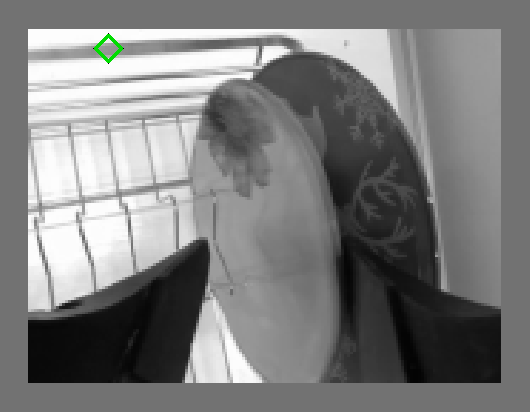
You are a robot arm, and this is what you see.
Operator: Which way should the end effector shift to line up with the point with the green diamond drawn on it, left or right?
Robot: left
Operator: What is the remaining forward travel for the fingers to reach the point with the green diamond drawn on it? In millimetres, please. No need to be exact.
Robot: 122
